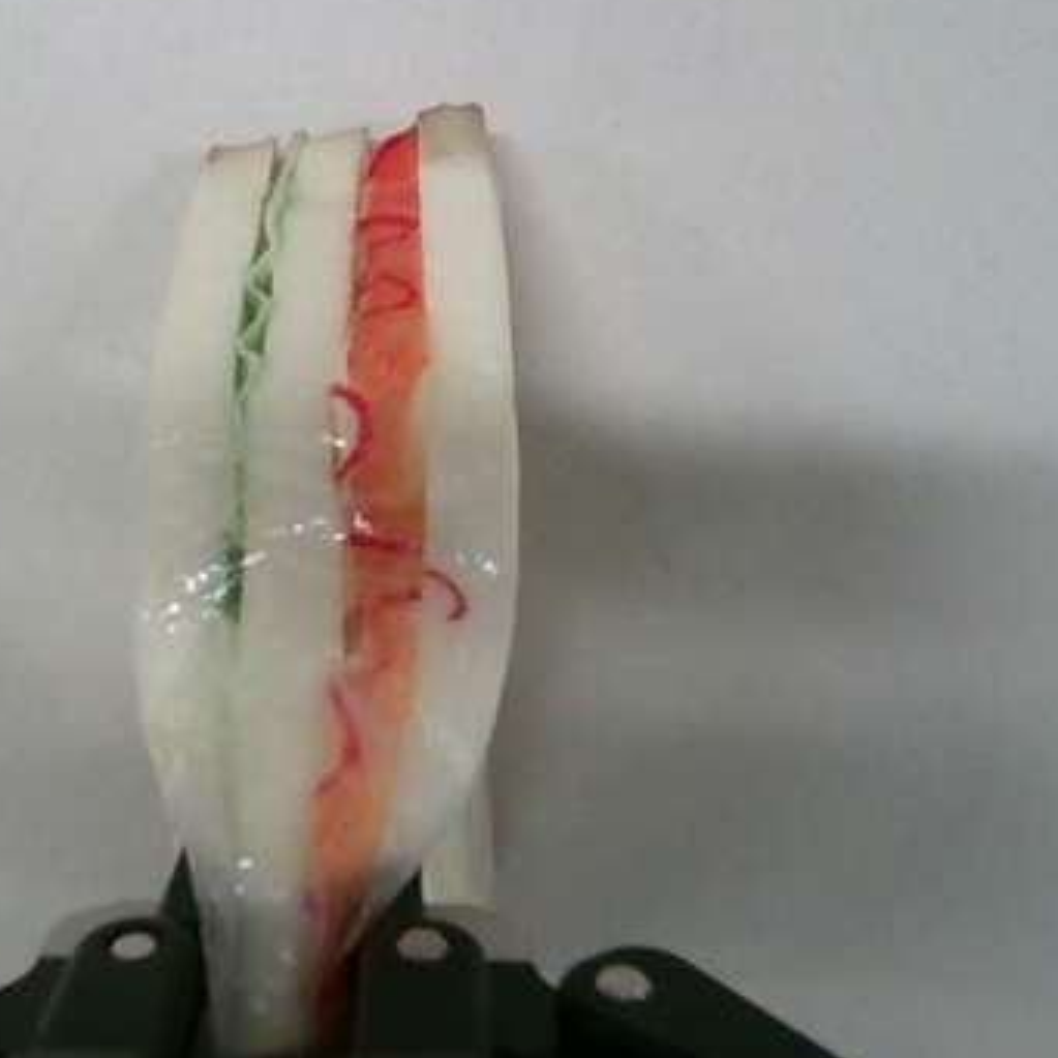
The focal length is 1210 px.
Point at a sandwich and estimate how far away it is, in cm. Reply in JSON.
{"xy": [336, 547], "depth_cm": 14.1}
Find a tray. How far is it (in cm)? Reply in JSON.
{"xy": [957, 327], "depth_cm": 21.1}
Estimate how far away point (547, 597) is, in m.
0.225
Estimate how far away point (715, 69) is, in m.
0.204
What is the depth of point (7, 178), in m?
0.212
